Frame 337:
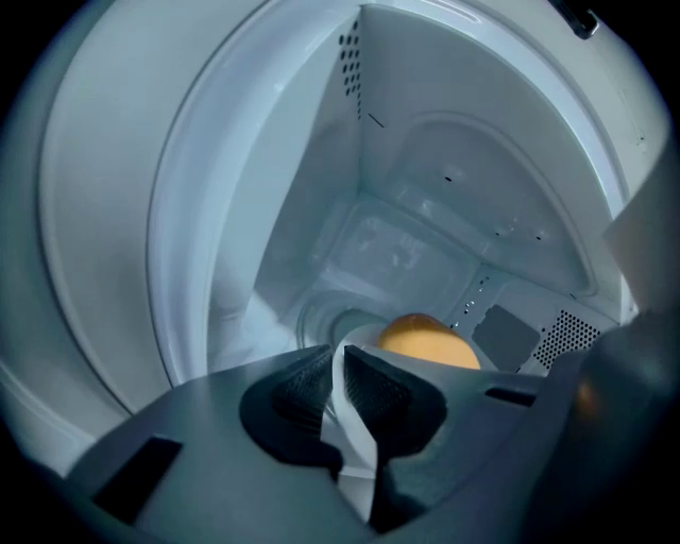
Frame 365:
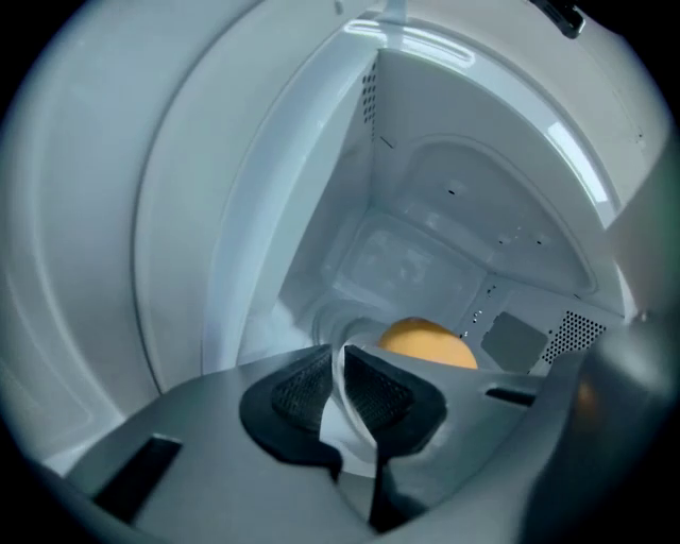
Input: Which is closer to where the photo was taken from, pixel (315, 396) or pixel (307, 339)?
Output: pixel (315, 396)
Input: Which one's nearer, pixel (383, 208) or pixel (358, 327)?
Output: pixel (358, 327)
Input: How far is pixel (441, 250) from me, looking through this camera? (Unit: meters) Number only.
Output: 0.261
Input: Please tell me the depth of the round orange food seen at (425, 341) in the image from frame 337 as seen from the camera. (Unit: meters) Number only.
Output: 0.102
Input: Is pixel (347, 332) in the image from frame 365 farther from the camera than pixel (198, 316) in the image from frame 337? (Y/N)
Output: Y
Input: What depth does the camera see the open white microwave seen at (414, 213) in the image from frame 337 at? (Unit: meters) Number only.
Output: 0.235
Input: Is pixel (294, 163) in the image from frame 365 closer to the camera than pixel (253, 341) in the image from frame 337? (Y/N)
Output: Y
